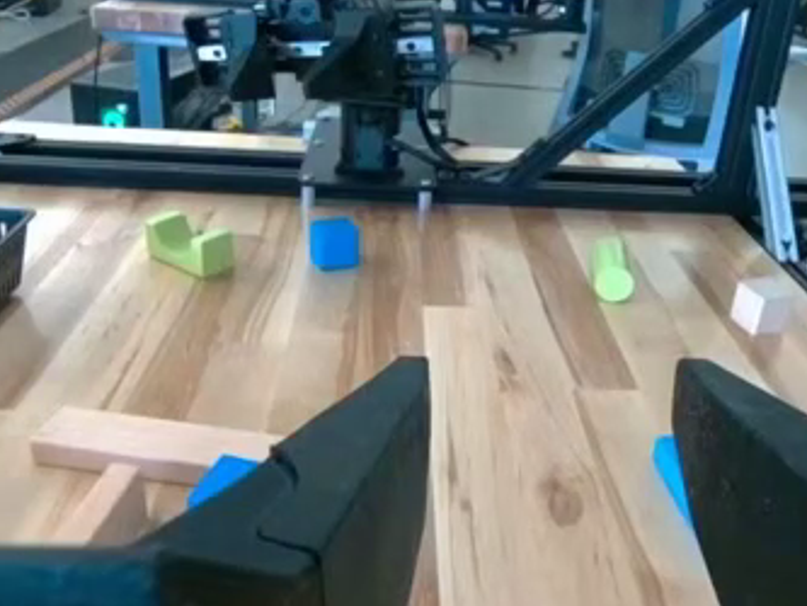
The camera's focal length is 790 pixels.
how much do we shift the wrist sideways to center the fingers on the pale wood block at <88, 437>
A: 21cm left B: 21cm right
A
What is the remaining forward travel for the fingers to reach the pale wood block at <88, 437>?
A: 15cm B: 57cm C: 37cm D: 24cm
D
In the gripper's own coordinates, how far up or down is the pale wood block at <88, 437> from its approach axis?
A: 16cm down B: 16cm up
A
